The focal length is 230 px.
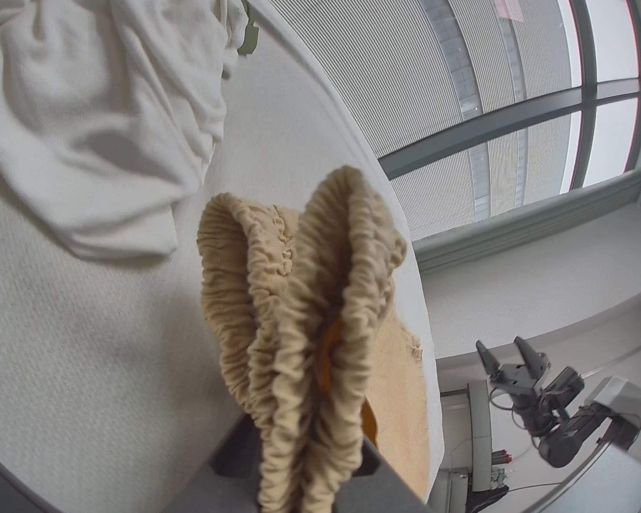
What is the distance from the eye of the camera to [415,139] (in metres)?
1.257

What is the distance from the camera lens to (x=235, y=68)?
0.494 feet

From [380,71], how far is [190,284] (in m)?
1.290

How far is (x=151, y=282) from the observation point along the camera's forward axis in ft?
0.225

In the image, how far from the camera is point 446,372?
2.069 m

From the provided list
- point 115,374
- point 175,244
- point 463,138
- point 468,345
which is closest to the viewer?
point 115,374

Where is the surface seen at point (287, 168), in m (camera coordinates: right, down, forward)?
(-0.027, -0.077, 0.189)

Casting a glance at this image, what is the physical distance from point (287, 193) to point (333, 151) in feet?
0.663

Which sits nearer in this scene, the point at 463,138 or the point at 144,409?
the point at 144,409

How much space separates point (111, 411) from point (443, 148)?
153.7 centimetres

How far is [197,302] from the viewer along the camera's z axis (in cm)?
8.5

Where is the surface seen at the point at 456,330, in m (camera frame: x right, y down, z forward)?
(1.146, 0.584, 1.700)

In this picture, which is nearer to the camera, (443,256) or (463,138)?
(463,138)

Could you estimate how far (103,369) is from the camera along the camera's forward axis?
4.5 centimetres

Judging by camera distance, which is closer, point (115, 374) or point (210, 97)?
point (115, 374)

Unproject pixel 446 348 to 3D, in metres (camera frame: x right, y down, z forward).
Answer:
(1.065, 0.739, 1.687)

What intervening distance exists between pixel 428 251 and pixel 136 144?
6.447 ft

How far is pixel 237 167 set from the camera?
13.1 cm

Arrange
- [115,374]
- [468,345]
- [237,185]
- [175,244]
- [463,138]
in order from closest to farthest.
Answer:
[115,374] → [175,244] → [237,185] → [463,138] → [468,345]

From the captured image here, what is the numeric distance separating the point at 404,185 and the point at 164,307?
155.2cm

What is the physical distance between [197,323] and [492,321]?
212.7 centimetres

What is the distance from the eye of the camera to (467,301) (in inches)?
68.62

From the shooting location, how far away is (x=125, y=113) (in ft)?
0.181
